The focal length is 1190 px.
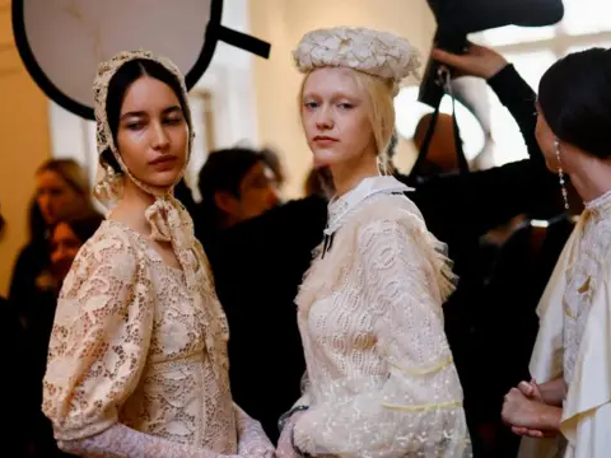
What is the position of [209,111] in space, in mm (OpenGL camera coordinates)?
(-403, 494, -4992)

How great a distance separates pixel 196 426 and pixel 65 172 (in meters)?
2.07

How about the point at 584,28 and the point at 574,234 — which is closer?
the point at 574,234

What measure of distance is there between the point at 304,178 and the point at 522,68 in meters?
1.09

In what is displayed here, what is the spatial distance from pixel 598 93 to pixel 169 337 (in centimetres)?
93

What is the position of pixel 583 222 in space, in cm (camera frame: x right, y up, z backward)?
(58, 1, -248)

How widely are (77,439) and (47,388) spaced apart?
10 cm

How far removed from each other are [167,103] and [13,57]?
103 inches

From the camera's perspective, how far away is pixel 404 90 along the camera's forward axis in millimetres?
3241

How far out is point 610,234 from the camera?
2.27 meters

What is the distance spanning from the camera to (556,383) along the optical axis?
2473mm

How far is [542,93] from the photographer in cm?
232

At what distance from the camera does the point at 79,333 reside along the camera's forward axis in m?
2.11

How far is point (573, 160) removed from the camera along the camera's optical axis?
2.30 m

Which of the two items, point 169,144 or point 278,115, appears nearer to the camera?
point 169,144

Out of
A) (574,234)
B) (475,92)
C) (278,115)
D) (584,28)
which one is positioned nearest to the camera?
(574,234)

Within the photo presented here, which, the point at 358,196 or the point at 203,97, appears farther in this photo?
the point at 203,97

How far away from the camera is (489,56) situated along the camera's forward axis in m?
3.01

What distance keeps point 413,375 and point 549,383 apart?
51 cm

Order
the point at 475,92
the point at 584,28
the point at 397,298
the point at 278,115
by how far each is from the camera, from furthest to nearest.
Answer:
the point at 584,28
the point at 278,115
the point at 475,92
the point at 397,298

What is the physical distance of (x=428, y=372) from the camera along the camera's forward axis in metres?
2.09

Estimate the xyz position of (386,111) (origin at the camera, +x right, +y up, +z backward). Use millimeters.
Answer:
(160, 233, -2340)

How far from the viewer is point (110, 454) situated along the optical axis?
212cm
